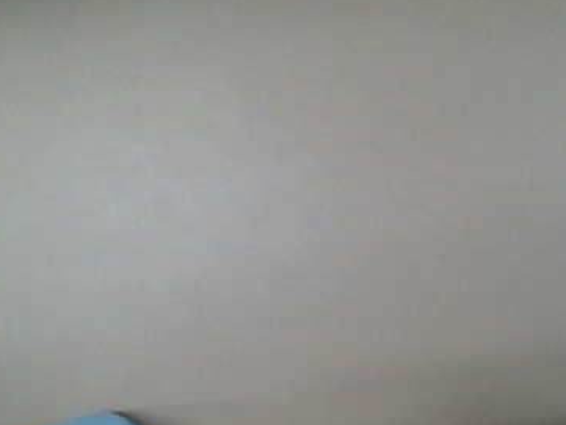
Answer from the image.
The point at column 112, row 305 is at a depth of 49.5 centimeters.
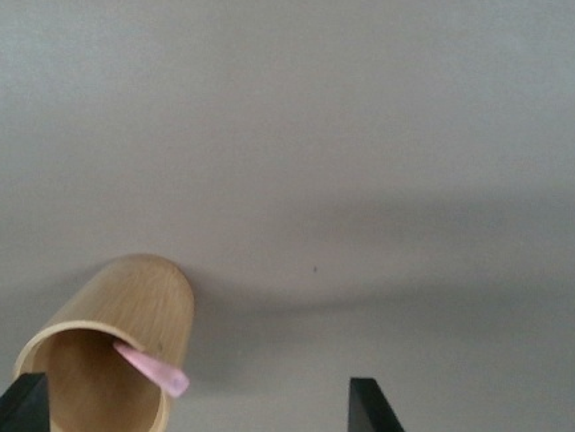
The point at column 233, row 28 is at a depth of 34.2 centimeters.
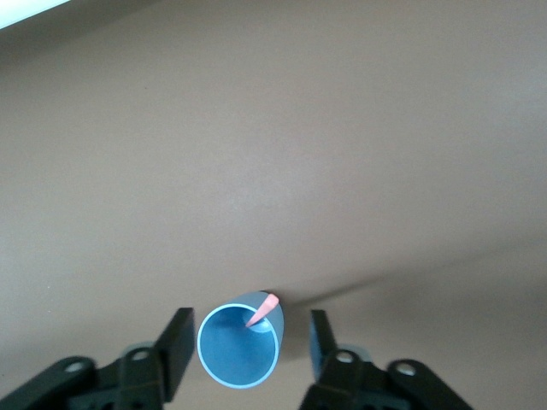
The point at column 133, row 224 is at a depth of 44.2 centimeters.
